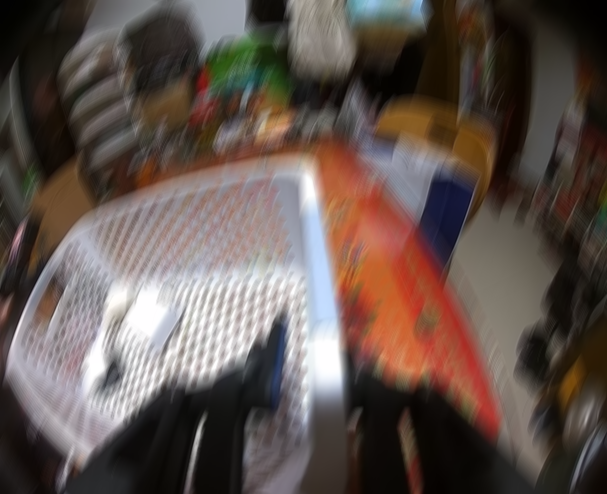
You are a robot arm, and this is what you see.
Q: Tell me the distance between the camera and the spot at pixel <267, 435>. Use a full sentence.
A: From the lens, the spot at pixel <267, 435> is about 14.1 centimeters away.
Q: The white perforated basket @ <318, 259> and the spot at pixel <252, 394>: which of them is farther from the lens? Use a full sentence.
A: Out of the white perforated basket @ <318, 259> and the spot at pixel <252, 394>, the one further from the camera is the white perforated basket @ <318, 259>.
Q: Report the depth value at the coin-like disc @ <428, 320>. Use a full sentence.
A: The camera sees the coin-like disc @ <428, 320> at a depth of 19.5 centimeters.
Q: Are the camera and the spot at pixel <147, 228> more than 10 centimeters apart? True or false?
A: true
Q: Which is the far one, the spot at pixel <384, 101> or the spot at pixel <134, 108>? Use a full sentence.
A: Between the spot at pixel <384, 101> and the spot at pixel <134, 108>, the object deeper in the scene is the spot at pixel <384, 101>.
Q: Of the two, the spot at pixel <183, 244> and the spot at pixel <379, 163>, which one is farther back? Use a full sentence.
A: When the spot at pixel <183, 244> and the spot at pixel <379, 163> are compared by camera distance, the farther is the spot at pixel <379, 163>.
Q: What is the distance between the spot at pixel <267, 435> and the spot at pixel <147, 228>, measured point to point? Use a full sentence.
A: Measured point to point, the spot at pixel <267, 435> and the spot at pixel <147, 228> are 22.7 centimeters apart.
